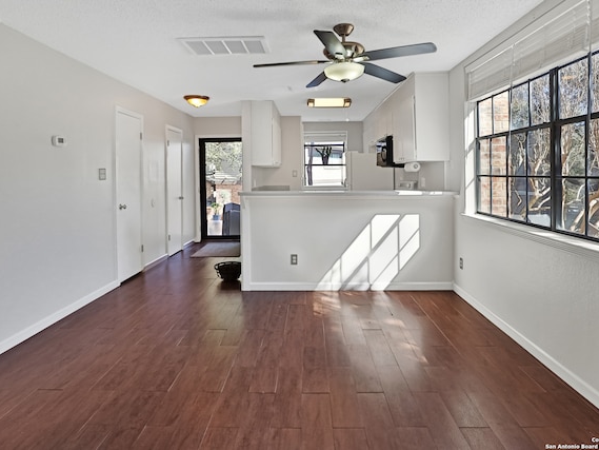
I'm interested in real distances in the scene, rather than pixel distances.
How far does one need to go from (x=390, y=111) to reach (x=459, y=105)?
1557 mm

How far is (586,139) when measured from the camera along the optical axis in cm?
246

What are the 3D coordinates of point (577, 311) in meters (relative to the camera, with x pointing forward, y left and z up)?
(2.43, -1.55, -0.48)

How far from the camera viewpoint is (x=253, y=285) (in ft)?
15.3

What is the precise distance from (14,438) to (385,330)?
2442 millimetres

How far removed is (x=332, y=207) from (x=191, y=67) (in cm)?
199

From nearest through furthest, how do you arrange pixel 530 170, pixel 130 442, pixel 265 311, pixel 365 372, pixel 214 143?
1. pixel 130 442
2. pixel 365 372
3. pixel 530 170
4. pixel 265 311
5. pixel 214 143

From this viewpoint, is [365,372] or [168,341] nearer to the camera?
[365,372]

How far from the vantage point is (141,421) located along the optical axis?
2151 millimetres

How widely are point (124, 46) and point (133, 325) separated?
2317mm

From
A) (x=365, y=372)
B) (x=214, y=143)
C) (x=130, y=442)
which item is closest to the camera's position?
(x=130, y=442)

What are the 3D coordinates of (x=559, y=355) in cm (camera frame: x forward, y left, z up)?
(259, -154, -77)

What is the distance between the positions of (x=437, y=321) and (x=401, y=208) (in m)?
1.37

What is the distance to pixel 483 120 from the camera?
391 centimetres

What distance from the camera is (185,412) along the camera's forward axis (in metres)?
2.23

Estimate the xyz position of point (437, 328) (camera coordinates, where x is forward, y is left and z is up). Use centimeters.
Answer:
(344, -109, -81)

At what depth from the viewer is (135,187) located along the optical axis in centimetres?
542

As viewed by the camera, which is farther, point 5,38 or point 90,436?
point 5,38

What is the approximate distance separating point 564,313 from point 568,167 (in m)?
0.88

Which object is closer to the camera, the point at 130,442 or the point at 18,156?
the point at 130,442

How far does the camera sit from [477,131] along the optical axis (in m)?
4.03

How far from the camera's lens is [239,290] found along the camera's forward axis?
471 cm

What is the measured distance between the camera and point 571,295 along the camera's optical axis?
8.19 ft
